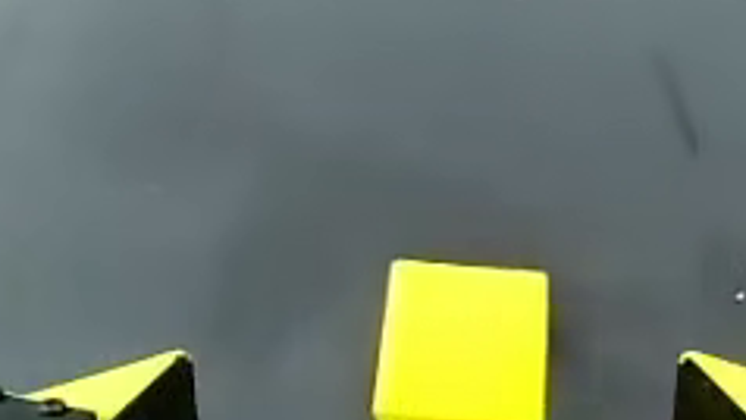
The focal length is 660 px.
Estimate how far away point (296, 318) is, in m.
0.146
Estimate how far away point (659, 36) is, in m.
0.201
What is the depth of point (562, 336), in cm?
14.7
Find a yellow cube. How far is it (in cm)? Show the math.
Position in the image: (462, 352)
Edges: (380, 347), (545, 361)
Size in pixels = √((545 − 380)² + (361 − 347)²) = 166 px
Real size ≈ 3.0 cm
Distance from the camera = focal length × real size ÷ size in pixels = 660 × 3.0 ÷ 166 = 11.9 cm
